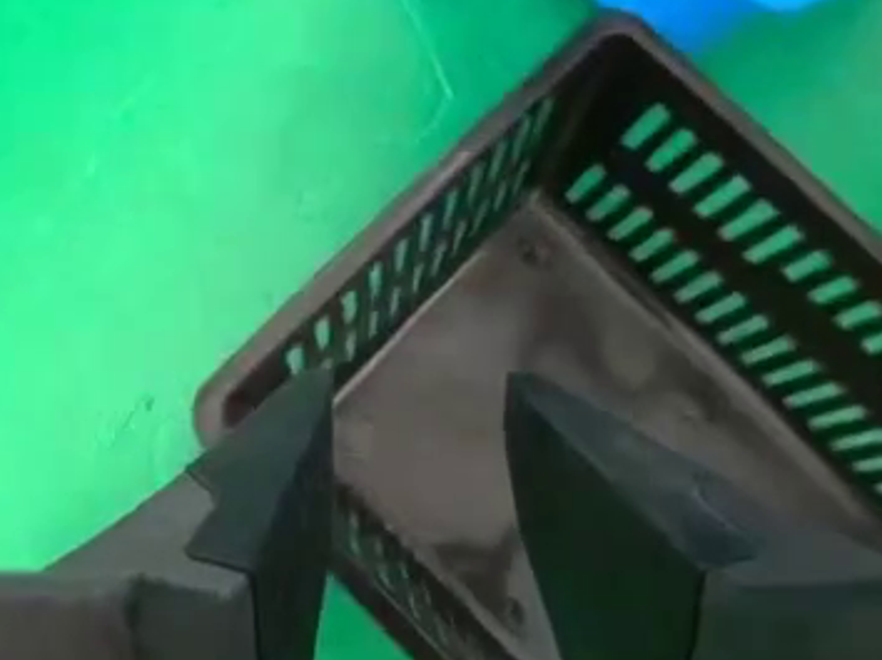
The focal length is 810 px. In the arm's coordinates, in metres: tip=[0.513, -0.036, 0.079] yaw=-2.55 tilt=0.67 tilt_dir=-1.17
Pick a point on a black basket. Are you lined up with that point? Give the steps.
Black basket: pixel (619, 252)
Going straight down, the gripper lands at: (340, 453)
Gap right in the image ~ 0.064 m
Gap up in the image ~ 0.045 m
Image right, in the arm's axes = (cos(yaw), sin(yaw)) = (cos(-2.55), sin(-2.55)) = (-0.830, -0.558)
Image up, in the arm's axes = (-sin(yaw), cos(yaw)) = (0.558, -0.830)
Move = gap right * image right + gap up * image up = 0.064 * (-0.830, -0.558) + 0.045 * (0.558, -0.830) = (-0.028, -0.073) m
Target = tip + move = (0.513, -0.036) + (-0.028, -0.073) = (0.485, -0.109) m
Length of the move = sqrt((-0.028)**2 + (-0.073)**2) = 0.078 m
Lined up (within 0.02 m)? 0.078 >= 0.02, so no
